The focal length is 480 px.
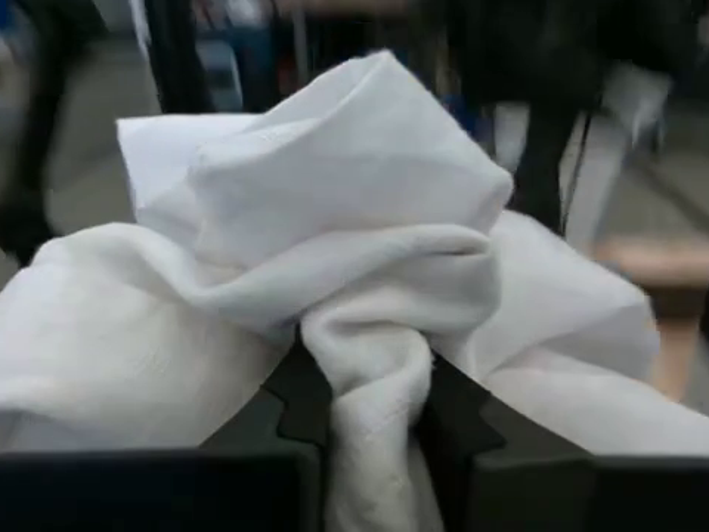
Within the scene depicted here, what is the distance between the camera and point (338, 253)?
8.7cm

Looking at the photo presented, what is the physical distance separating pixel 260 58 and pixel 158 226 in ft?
7.786

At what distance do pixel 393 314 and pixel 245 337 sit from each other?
3.2cm

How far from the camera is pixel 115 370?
0.086 metres

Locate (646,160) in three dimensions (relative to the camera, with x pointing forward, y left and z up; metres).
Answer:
(2.849, -1.649, 0.600)

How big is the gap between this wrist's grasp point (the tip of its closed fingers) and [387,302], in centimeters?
2.6

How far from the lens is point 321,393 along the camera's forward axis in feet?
0.239

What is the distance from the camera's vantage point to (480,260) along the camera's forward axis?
0.289ft

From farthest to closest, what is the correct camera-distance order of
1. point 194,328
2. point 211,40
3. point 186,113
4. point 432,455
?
1. point 211,40
2. point 186,113
3. point 194,328
4. point 432,455

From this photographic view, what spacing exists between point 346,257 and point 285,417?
32 millimetres

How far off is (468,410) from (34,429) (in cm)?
7.7

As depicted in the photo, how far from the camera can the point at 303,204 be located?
90 millimetres

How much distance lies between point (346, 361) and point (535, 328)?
0.048 m

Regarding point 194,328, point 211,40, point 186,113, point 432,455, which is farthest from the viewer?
point 211,40

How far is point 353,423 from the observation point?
0.073m

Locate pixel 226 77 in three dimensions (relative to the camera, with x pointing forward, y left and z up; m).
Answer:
(2.198, 0.601, 0.882)

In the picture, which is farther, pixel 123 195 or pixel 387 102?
pixel 123 195

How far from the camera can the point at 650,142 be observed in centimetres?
309.3

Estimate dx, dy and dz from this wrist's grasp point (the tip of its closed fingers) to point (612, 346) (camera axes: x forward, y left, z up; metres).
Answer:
(0.001, -0.056, 0.001)

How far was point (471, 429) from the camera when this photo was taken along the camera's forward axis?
6.5cm

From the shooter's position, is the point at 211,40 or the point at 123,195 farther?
the point at 123,195

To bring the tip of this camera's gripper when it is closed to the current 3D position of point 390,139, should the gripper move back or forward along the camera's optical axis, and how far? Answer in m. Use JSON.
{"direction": "back", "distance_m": 0.021}

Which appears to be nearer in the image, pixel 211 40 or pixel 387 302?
pixel 387 302

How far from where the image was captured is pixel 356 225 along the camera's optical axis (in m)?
0.091

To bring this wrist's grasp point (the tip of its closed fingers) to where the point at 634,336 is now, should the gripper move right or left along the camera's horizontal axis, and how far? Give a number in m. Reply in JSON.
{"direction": "right", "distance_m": 0.060}

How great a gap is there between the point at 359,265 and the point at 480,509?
4.3cm

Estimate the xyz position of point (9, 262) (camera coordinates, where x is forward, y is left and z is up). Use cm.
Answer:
(218.7, 168.4, 1.8)
